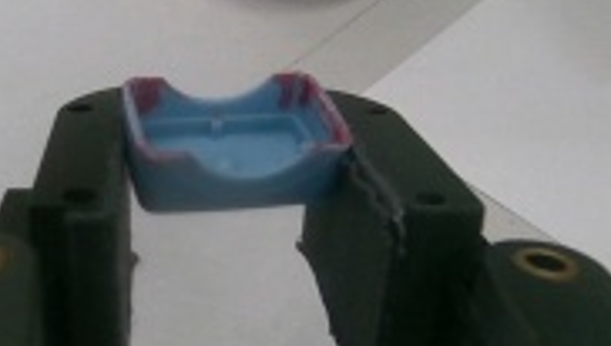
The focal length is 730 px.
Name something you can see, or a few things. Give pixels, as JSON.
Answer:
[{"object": "small light blue cap", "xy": [233, 146]}]

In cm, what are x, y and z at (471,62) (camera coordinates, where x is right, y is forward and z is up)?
(4.8, 23.1, 3.2)

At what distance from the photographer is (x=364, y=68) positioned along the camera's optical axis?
22.5cm

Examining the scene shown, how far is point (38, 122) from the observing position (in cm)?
19.6

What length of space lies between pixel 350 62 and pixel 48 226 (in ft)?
0.547

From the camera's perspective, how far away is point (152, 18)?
0.230 metres

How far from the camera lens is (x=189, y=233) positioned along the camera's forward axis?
0.178m

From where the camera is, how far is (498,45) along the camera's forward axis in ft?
0.781

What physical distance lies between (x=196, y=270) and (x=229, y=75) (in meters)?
0.069

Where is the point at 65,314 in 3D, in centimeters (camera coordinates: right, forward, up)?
(-2.4, 6.9, -1.4)

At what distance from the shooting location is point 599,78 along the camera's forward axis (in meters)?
0.233

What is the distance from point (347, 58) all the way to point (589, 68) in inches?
2.78

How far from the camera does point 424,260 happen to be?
2.89 inches

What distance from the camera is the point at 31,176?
0.601 feet
